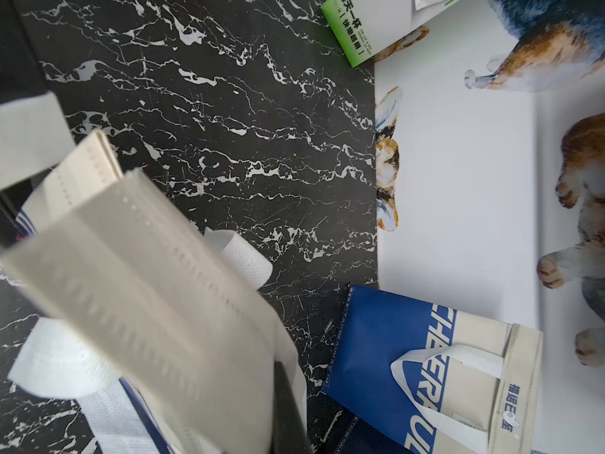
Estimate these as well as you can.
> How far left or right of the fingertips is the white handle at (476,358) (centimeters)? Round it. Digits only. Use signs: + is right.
27
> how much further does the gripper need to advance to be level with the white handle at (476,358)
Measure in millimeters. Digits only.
169
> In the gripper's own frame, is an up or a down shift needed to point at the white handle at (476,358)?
down
